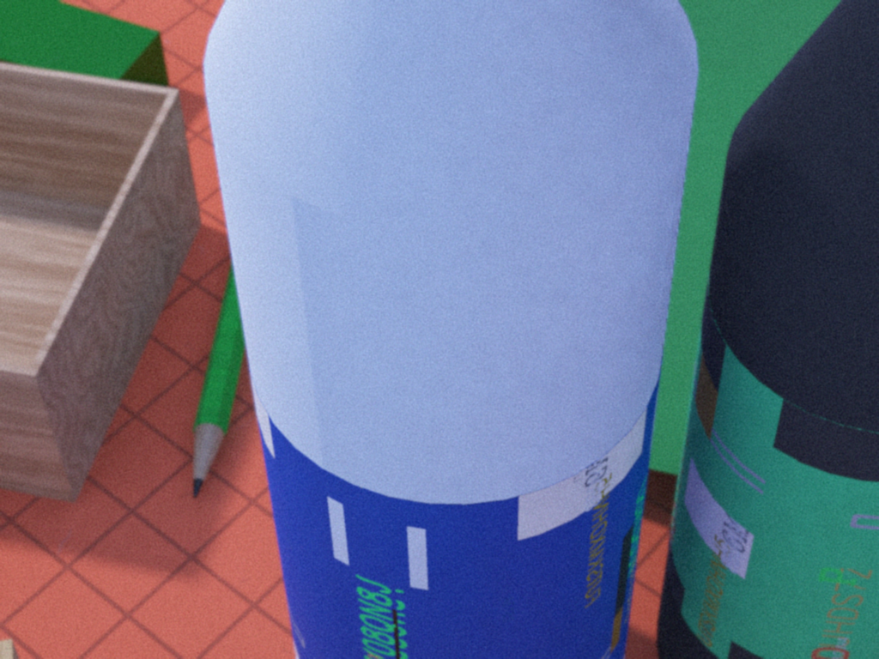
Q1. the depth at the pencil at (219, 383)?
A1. 547 mm

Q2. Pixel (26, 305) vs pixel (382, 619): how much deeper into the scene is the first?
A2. 200 mm

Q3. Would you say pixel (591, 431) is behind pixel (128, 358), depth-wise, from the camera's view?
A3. no

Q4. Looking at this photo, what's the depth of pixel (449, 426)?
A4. 321 mm

